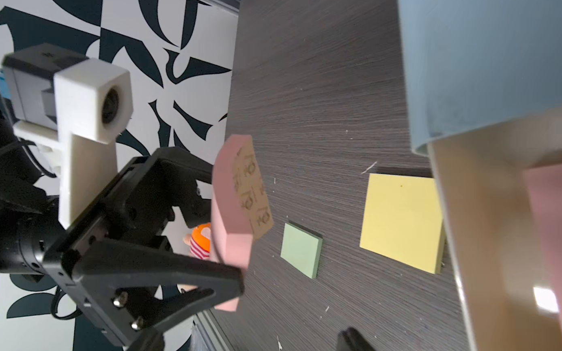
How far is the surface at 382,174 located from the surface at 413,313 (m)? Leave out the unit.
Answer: 0.127
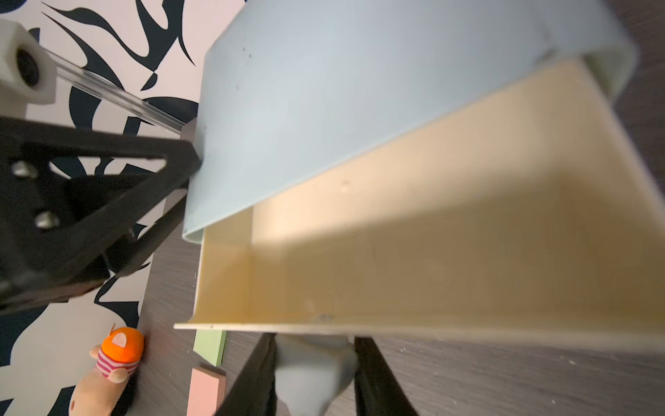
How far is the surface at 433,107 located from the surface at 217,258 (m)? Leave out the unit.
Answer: 0.134
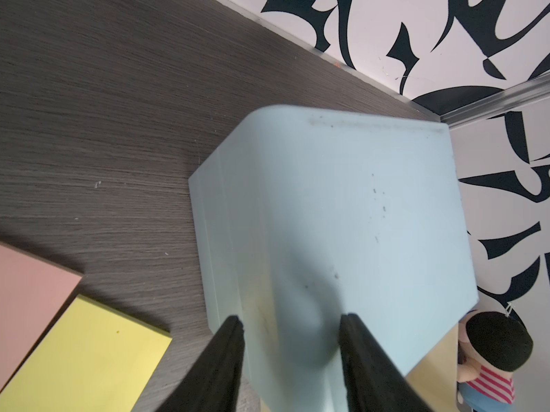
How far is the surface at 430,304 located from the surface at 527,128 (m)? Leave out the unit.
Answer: 0.614
